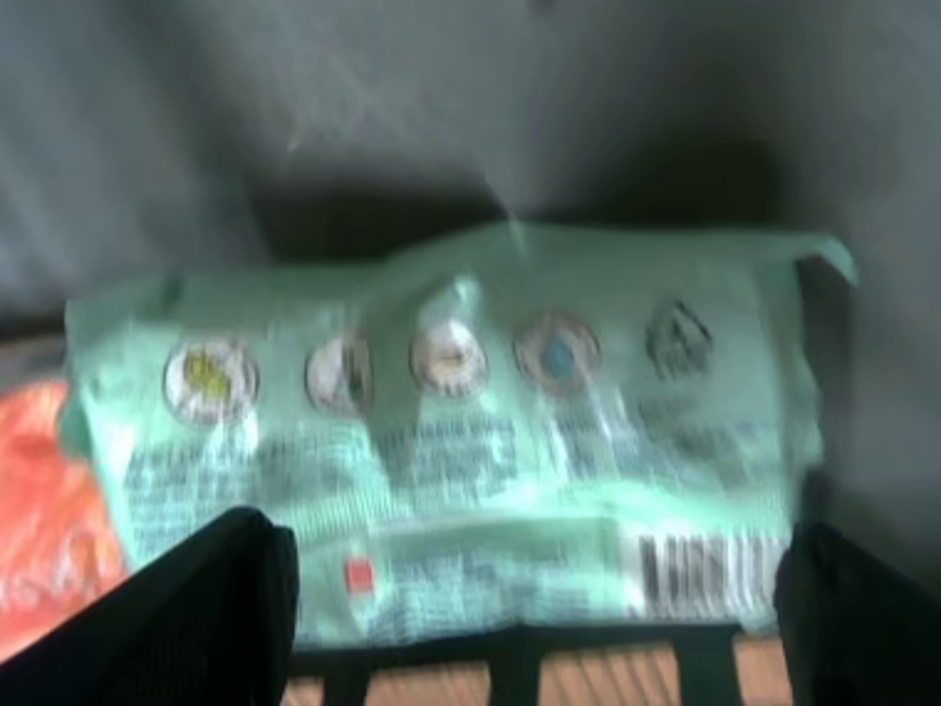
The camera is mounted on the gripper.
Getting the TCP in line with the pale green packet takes 0.1 inches to the left and 0.1 inches up.
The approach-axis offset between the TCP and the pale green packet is 1.0 inches.
